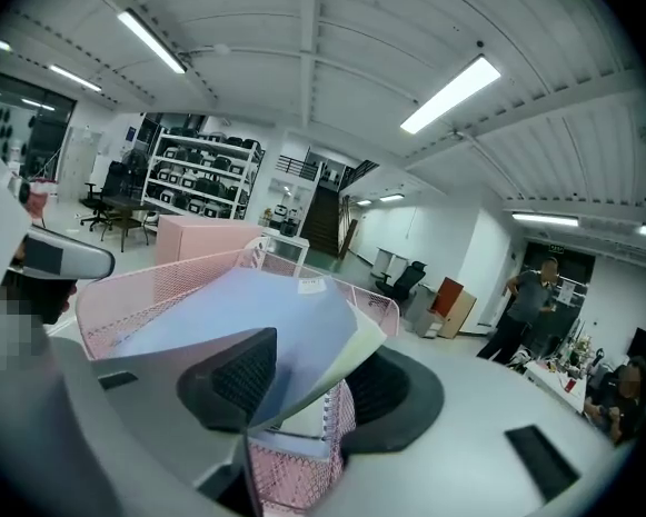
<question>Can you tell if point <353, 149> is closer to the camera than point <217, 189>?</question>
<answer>No.</answer>
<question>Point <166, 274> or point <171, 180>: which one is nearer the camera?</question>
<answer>point <166, 274></answer>
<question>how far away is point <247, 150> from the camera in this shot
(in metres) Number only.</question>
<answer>2.11</answer>
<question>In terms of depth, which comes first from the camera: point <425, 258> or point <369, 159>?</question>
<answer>point <369, 159></answer>
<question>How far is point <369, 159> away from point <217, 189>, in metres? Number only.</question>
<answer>2.80</answer>
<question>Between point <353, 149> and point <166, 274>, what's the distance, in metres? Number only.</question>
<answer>3.35</answer>
